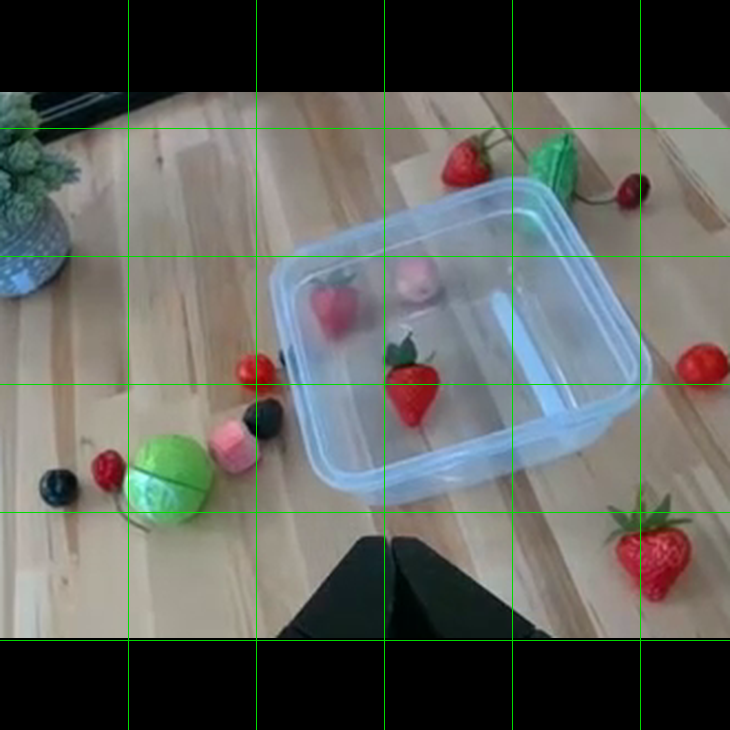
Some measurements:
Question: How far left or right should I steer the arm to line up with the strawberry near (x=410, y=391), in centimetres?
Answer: 3.2 to the right

